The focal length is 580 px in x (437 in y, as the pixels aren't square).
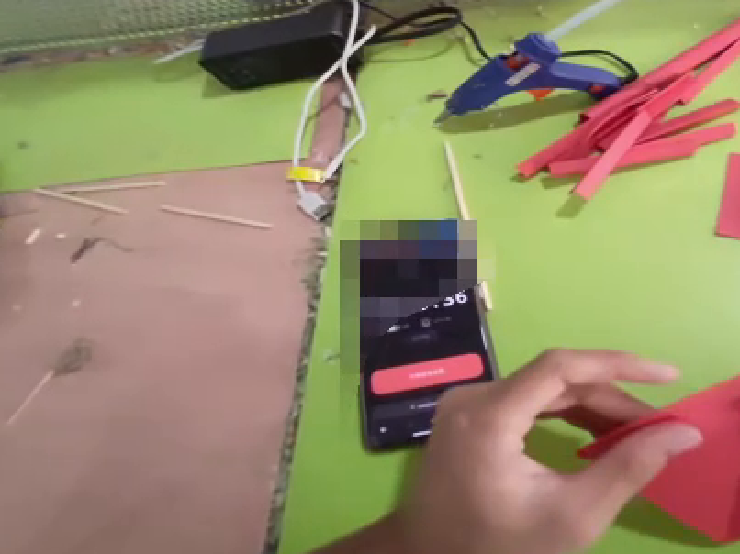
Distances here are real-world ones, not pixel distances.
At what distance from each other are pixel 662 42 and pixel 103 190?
50.2cm

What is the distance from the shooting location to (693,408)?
0.228 meters

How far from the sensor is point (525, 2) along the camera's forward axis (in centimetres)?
45.9

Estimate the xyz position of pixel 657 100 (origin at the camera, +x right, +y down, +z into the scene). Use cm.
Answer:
(20.5, -16.6, 36.8)

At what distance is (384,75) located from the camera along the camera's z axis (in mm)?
482

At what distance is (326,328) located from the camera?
411mm

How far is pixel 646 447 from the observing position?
0.742 ft

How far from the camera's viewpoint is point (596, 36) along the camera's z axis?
429mm

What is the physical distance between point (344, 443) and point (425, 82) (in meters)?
0.348

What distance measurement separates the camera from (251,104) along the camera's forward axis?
53.6cm

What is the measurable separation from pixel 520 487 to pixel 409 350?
15.1cm

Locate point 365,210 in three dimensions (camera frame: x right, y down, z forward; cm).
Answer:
(-0.4, -6.3, 42.8)

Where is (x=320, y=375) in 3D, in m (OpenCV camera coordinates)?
(-0.026, 0.073, 0.393)

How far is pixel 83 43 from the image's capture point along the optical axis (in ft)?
2.152

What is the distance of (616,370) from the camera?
0.219m
